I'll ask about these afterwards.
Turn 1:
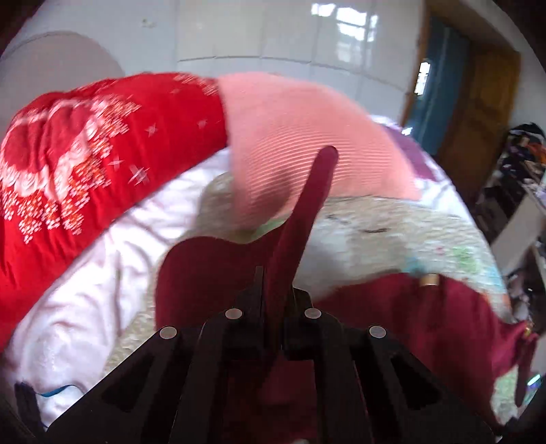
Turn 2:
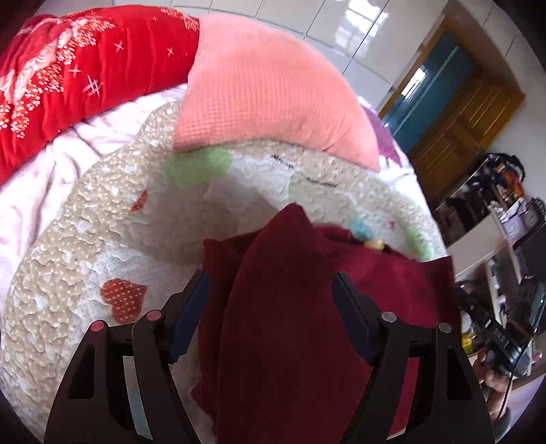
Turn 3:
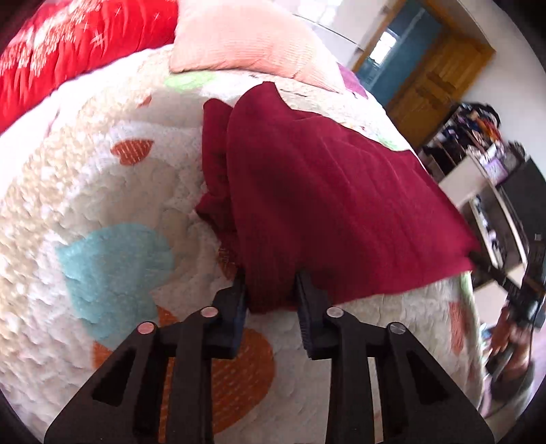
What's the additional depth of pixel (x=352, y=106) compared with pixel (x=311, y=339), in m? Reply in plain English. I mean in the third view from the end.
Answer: Pixel (x=352, y=106) is farther by 0.328m.
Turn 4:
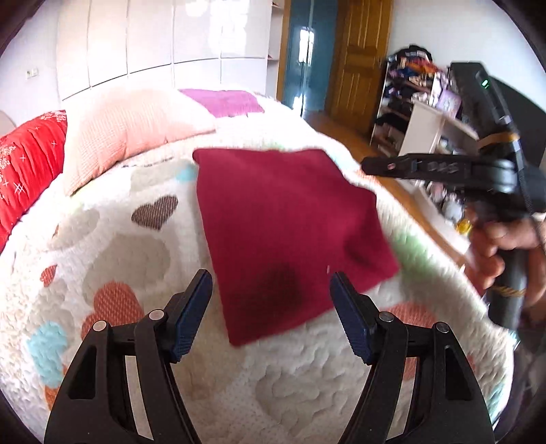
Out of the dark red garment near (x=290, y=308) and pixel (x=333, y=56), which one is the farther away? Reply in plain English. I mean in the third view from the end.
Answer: My answer is pixel (x=333, y=56).
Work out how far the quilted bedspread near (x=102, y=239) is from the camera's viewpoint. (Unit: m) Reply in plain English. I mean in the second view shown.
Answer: It's roughly 0.158m from the lens.
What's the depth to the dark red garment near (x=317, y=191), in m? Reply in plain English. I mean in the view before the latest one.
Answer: Maybe 0.156m.
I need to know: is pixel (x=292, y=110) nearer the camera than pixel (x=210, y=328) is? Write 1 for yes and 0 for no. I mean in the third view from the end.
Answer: 0
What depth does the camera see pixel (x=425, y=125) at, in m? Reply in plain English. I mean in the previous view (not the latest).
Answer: Looks like 1.839m.
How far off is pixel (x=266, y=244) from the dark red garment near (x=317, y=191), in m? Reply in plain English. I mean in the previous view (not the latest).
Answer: Roughly 0.062m in a straight line.
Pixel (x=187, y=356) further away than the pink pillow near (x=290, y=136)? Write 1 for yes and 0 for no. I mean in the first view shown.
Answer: 0
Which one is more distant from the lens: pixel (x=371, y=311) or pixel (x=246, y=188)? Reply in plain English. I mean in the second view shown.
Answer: Looks like pixel (x=246, y=188).
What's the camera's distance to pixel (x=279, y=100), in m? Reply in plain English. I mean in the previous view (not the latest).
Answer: The depth is 0.218m.
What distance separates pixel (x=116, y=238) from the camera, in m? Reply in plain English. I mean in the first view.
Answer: About 0.286m from the camera.
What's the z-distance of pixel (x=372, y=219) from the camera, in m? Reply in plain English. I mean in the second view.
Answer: The depth is 0.335m.
